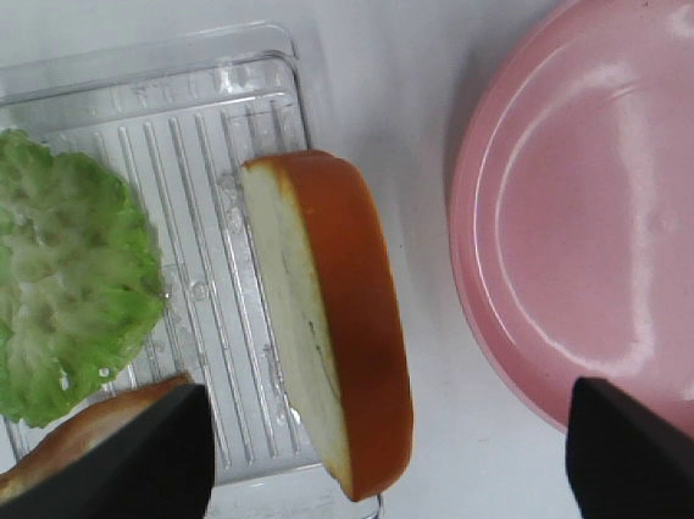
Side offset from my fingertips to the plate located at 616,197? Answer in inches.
Right: 4.2 in.
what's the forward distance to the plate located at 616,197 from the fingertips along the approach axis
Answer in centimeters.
16.3 cm.
